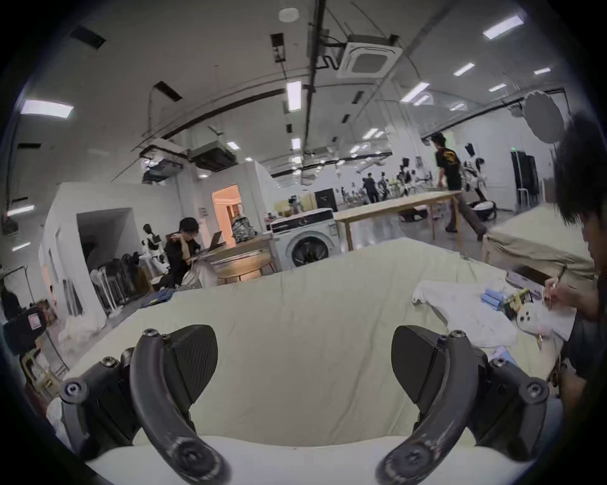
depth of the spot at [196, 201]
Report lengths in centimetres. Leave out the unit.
570.4
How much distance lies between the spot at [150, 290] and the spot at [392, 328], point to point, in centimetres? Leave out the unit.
543.8
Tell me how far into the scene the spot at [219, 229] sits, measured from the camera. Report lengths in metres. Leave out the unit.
6.406
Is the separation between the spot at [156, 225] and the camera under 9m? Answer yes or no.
Yes
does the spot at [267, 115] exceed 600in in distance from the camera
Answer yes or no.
No
